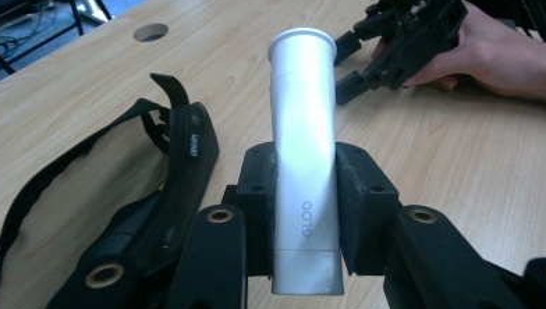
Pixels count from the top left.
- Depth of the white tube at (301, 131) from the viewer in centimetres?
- Looks like 10.6 cm.
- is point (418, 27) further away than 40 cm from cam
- No.
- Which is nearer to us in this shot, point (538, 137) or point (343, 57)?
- It looks like point (538, 137) is nearer.
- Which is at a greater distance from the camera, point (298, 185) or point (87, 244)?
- Point (87, 244) is the more distant one.
